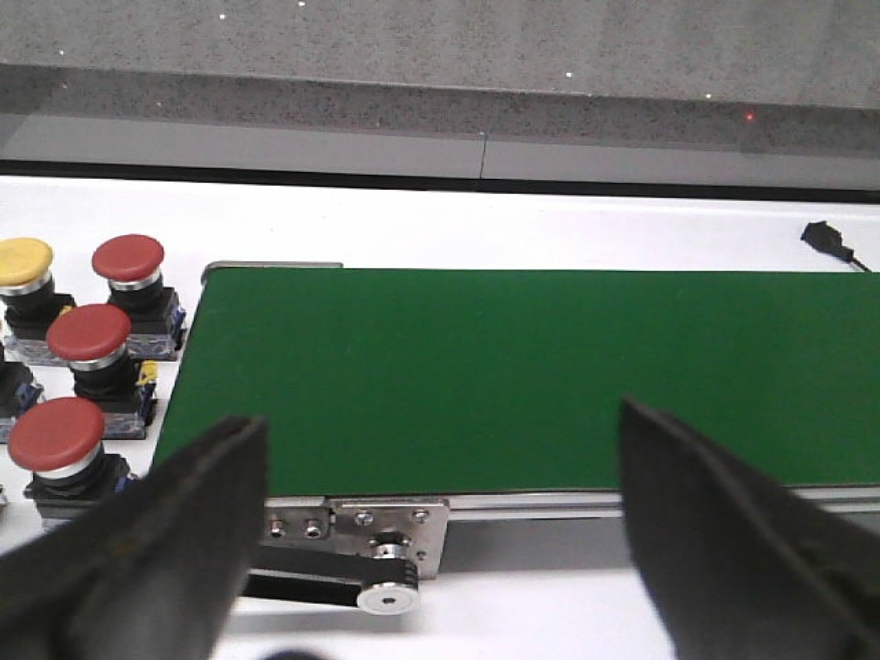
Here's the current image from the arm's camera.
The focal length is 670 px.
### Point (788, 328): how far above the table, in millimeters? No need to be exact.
68

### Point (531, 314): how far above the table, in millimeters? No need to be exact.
68

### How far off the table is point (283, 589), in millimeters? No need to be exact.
32

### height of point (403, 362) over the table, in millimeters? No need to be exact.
67

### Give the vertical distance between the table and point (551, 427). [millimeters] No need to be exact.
68

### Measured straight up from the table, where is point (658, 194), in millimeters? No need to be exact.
0

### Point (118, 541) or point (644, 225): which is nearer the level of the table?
point (644, 225)

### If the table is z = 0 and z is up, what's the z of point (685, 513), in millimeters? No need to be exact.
242

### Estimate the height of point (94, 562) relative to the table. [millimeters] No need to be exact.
258

